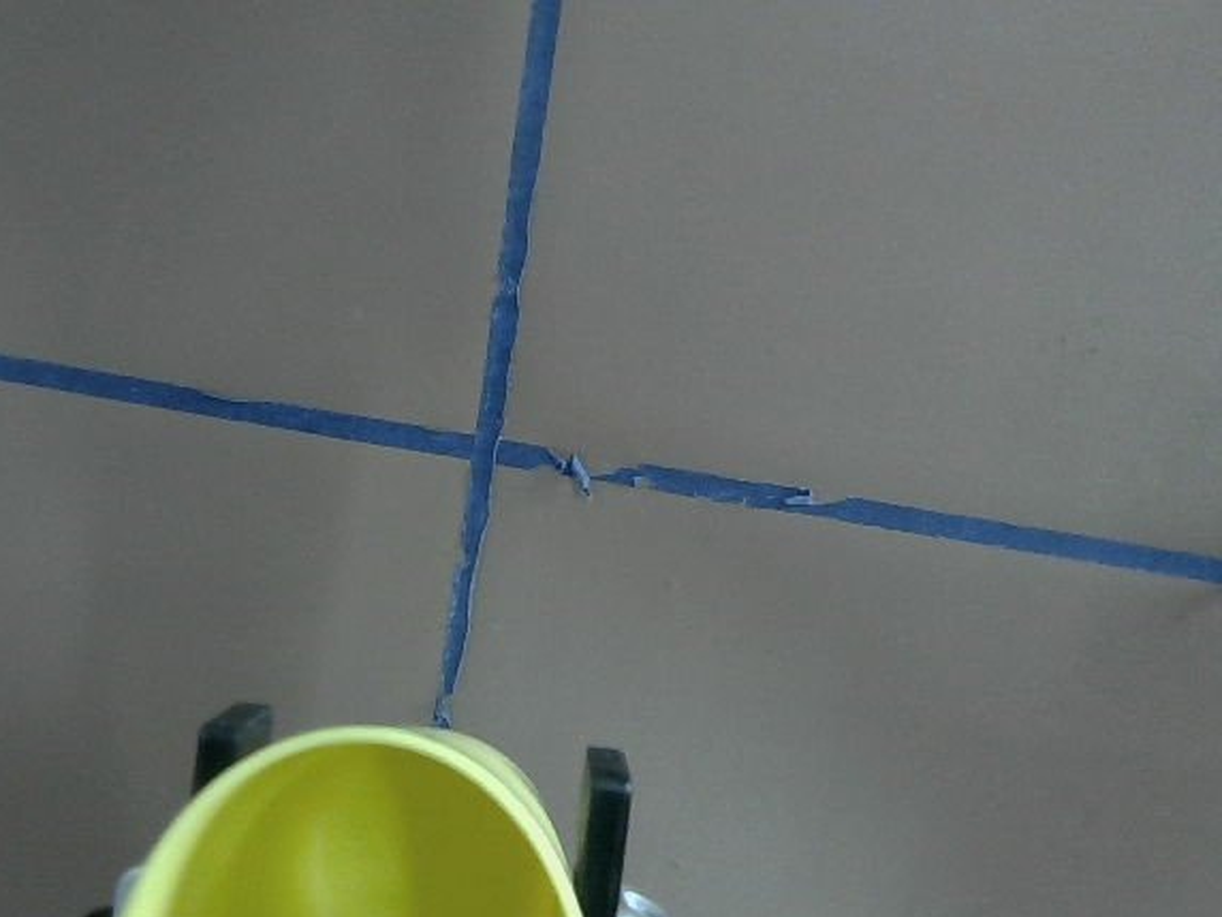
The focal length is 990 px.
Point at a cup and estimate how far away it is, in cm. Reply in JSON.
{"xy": [355, 898], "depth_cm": 20.3}
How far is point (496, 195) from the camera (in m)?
0.35
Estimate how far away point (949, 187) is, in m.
0.35
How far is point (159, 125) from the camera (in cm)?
34.9
